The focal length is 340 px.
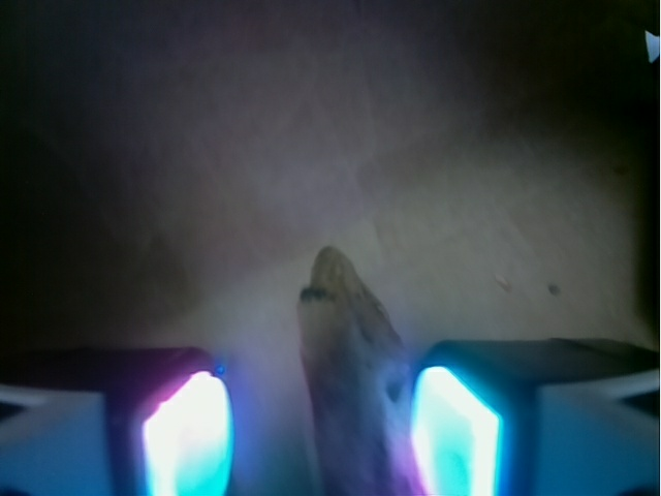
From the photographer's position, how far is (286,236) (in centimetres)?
8.4

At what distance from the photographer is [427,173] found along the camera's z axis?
8.5 cm
